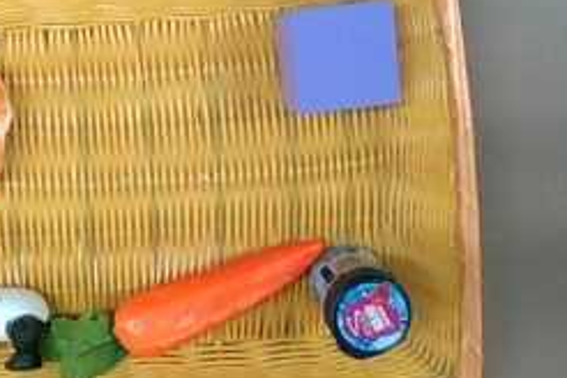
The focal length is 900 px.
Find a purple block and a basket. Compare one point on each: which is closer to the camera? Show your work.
Purple block: at (339, 49), depth ~ 51.8 cm
Basket: at (160, 160), depth ~ 58.5 cm
Depths: 51.8 < 58.5
Closer: purple block
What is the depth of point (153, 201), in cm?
58.7
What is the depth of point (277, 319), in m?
0.589
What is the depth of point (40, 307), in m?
0.569
